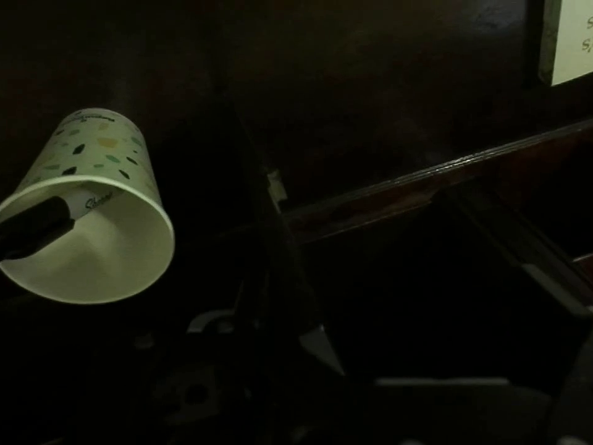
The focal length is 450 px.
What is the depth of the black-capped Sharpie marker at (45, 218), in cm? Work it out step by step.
Physical size: about 2.0 cm
Edge pixels: (38, 204), (55, 239)
Size in the image = sqrt((55 - 38)^2 + (239 - 204)^2) = 39 px
Distance from the camera = focal length * physical size / size in the image = 450 * 2.0 / 39 = 23.1 cm
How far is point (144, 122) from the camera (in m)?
0.32
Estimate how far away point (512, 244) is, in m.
0.36
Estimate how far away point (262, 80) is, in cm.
32.2
